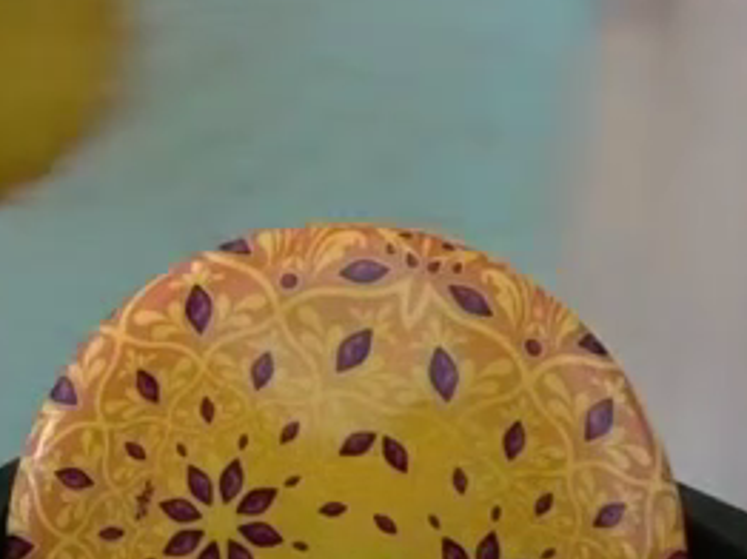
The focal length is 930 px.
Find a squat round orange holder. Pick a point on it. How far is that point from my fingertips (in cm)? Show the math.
Where the fingertips would meet: at (330, 500), depth ≈ 11.0 cm
Squat round orange holder: at (346, 540), depth ≈ 7.9 cm
Ahead = object depth − fingertip depth = 7.9 − 11.0 = -3.1 cm
Right of the fingertips ≈ -0.1 cm
Down from the fingertips ≈ -0.2 cm
Straight-line distance = √(ahead² + right² + down²) = √((-3.1)² + (-0.1)² + (-0.2)²) = 3.1 cm
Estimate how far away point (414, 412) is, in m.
0.08
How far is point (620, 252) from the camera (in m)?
0.29
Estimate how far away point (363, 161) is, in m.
0.16
